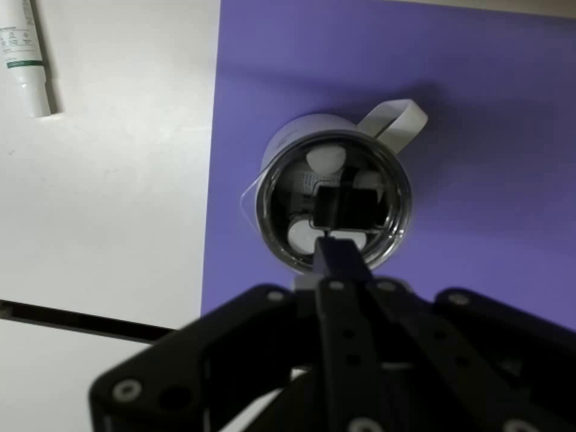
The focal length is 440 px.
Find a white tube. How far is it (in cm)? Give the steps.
Position in the image: (14, 18)
Endpoints: (5, 60), (40, 53)
Apparent size = √((40 - 5)² + (60 - 53)²) = 36 px
Real size ≈ 2.3 cm
Depth = focal length × real size / apparent size = 440 × 2.3 / 36 = 28.1 cm
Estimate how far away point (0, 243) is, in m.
0.36
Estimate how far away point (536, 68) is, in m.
0.30
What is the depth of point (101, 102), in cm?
32.4
